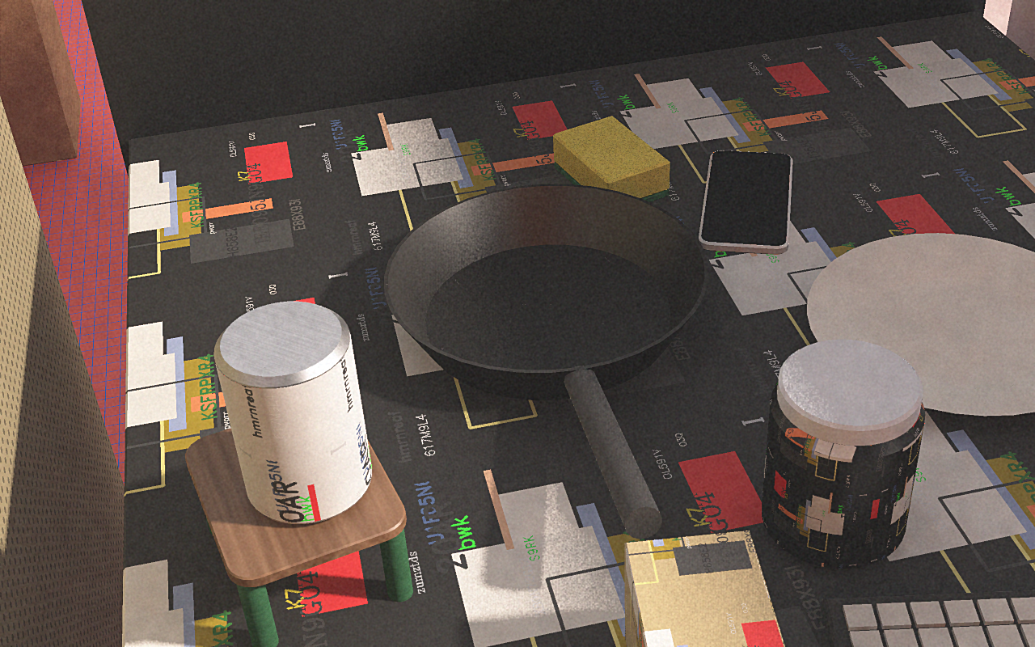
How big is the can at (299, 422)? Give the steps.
Real span ≈ 12.7 cm
Opposite edges: (272, 303), (323, 520)
Span in the image = √((323 - 272)² + (520 - 303)²) = 223 px
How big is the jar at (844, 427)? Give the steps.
Real span ≈ 13.6 cm
Opposite edges: (821, 566), (859, 340)
Span in the image = √((859 - 821)² + (566 - 340)²) = 229 px
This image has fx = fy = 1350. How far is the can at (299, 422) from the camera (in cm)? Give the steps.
Distance from the camera = focal length · real span / span in the image = 1350 · 12.7 / 223 = 76.9 cm
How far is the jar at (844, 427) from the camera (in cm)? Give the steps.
Distance from the camera = focal length · real span / span in the image = 1350 · 13.6 / 229 = 80.2 cm
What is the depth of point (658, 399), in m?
0.946
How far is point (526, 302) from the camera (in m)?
1.037
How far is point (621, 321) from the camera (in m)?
1.012
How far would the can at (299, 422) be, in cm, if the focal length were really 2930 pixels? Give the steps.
Distance from the camera = focal length · real span / span in the image = 2930 · 12.7 / 223 = 166.9 cm
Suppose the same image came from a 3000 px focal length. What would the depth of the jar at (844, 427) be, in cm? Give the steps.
Distance from the camera = focal length · real span / span in the image = 3000 · 13.6 / 229 = 178.2 cm
